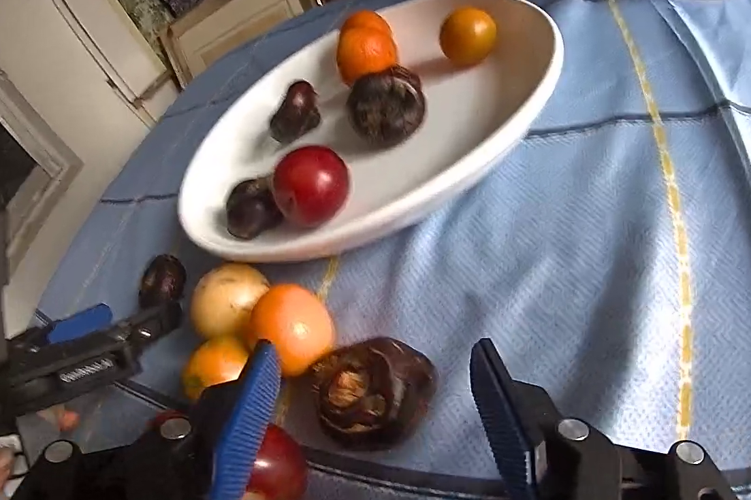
**Question:** Assuming the mottled dark fruit located at (375, 388) and the orange located at (470, 31) were identical in real size, which would cover more pixels, the orange located at (470, 31) or the mottled dark fruit located at (375, 388)?
**Answer:** the mottled dark fruit

**Question:** Would a block dropped immediately to the image-right of the orange located at (470, 31) crowd the space between the orange located at (470, 31) and the red fruit located at (311, 181)?
**Answer:** no

